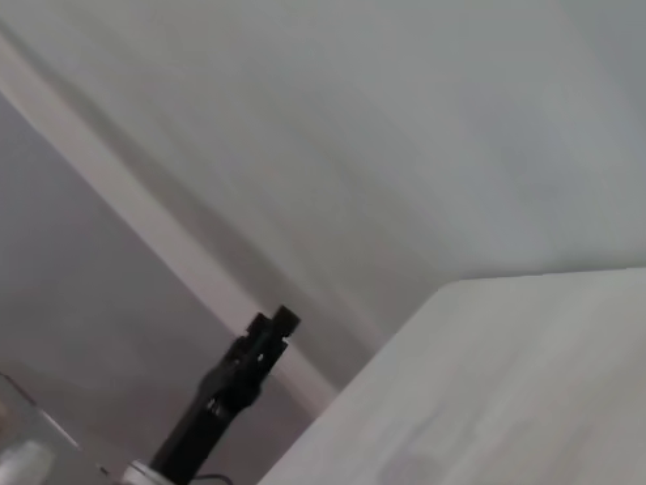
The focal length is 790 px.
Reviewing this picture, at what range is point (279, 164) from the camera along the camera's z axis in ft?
3.480

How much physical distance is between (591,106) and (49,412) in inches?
53.96

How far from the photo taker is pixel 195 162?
130.9cm

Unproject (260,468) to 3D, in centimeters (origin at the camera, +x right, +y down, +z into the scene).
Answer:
(-13.9, 50.4, 177.5)

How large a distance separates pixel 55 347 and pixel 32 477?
3.823 feet

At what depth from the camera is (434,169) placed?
2.553 feet

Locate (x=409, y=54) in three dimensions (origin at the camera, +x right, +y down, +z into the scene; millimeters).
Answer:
(73, -159, 670)

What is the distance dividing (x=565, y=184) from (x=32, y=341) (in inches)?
49.99

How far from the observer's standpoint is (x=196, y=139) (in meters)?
1.222

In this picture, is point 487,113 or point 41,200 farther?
point 41,200

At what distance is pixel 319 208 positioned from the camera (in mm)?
1074

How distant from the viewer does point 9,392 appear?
159.2 centimetres

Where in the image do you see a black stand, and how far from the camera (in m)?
(215, 411), 0.579 m

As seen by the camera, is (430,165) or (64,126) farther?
(64,126)

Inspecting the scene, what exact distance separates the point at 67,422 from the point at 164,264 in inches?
14.85

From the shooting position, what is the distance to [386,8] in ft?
2.126

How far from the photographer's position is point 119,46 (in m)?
1.176

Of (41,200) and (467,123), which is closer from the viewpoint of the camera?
(467,123)
